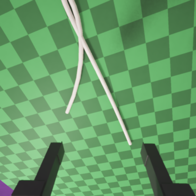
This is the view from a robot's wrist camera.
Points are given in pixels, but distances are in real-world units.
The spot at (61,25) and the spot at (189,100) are 24.4 cm apart.
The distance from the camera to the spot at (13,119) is 25.0 cm.
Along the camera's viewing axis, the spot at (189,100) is 21.4 cm out.
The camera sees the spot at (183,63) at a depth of 18.4 cm.
